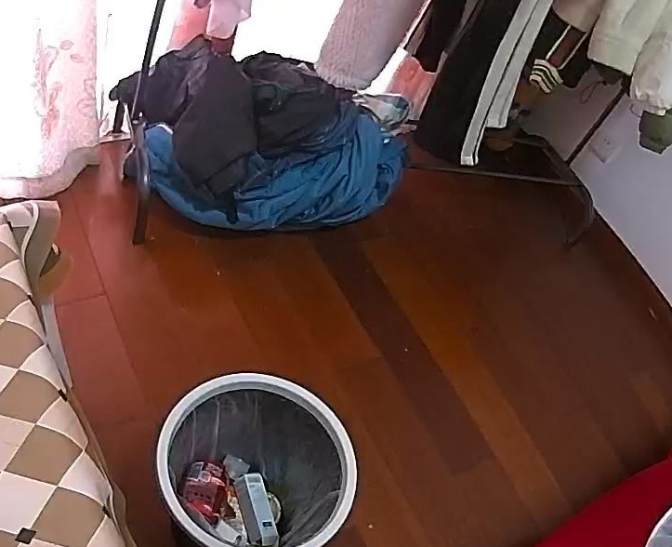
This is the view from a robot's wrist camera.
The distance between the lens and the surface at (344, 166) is 1.22 metres.
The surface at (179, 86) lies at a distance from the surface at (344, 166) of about 0.39 metres.
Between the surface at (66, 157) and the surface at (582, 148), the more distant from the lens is the surface at (582, 148).
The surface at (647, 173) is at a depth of 1.70 metres.
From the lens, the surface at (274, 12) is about 1.40 metres away.
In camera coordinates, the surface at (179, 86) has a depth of 1.16 metres.
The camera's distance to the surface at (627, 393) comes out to 1.42 metres.
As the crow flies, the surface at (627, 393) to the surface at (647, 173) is 0.77 metres.
